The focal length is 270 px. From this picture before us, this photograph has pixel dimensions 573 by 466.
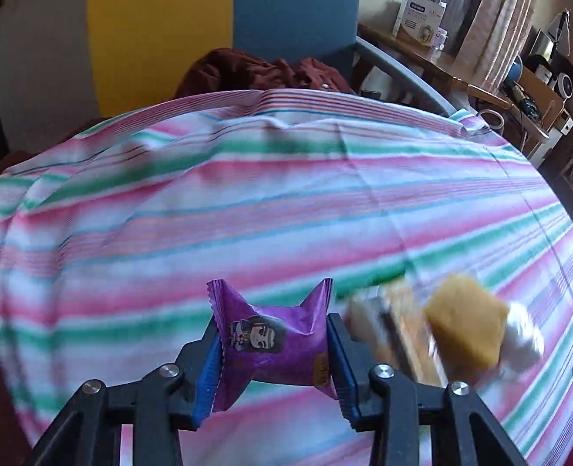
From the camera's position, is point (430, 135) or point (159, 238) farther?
point (430, 135)

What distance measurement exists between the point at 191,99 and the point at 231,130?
0.108m

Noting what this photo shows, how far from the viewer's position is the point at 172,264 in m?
0.166

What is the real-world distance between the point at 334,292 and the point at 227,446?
120 millimetres

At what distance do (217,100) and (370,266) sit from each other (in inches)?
9.40

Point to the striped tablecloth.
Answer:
(194, 206)

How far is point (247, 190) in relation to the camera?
8.27 inches

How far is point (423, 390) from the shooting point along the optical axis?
6.5 cm

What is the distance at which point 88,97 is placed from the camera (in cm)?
50.2

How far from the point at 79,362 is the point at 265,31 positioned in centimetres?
75.8

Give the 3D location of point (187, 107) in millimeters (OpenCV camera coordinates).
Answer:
(-111, -144, 265)

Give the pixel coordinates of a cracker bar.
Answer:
(401,328)

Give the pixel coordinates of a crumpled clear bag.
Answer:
(525, 337)

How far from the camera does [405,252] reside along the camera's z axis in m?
0.208

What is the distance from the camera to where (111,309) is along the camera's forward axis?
0.139 metres

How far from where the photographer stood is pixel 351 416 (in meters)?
0.060

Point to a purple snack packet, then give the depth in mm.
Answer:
[271,343], 87 mm

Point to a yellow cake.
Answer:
(466, 326)

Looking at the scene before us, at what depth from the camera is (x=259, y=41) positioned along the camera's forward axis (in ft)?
1.887

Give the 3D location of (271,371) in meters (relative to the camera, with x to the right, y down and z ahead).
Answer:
(-0.005, 0.049, 0.087)

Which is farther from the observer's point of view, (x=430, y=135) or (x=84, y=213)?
(x=430, y=135)

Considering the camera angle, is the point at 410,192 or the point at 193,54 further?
the point at 193,54
